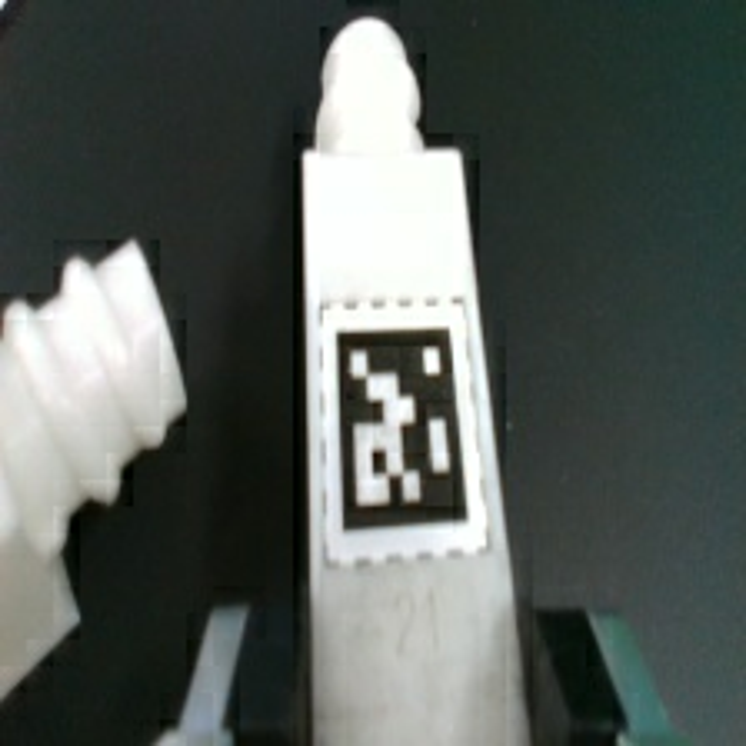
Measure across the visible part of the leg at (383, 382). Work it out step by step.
True size ≈ 2.7 cm
Edge pixels: (308, 384), (484, 380)
Size in pixels = √((484 − 308)² + (384 − 380)²) = 176 px
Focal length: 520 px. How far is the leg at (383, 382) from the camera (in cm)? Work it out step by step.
Depth = focal length × true size / size in pixels = 520 × 2.7 / 176 = 8.0 cm
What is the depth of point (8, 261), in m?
0.11
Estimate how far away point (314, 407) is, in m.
0.08
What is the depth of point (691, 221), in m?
0.16
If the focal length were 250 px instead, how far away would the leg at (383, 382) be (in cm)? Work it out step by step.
Depth = focal length × true size / size in pixels = 250 × 2.7 / 176 = 3.8 cm
